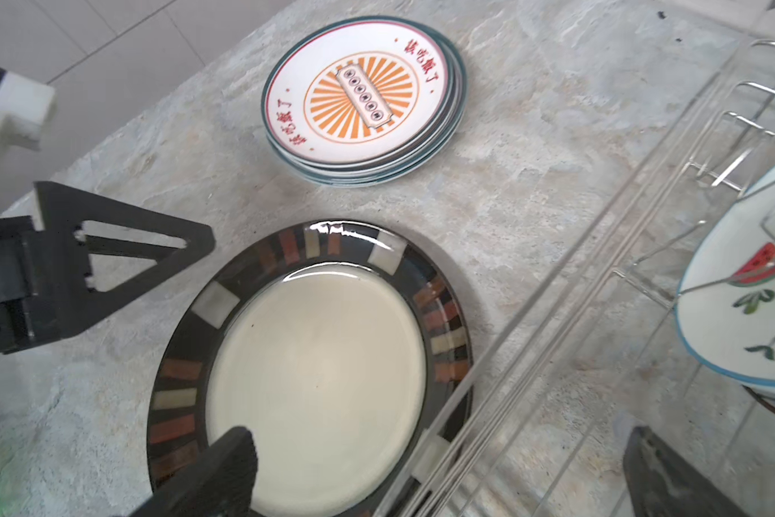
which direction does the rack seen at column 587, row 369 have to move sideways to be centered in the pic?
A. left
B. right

A

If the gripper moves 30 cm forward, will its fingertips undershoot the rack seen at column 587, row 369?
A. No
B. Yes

A

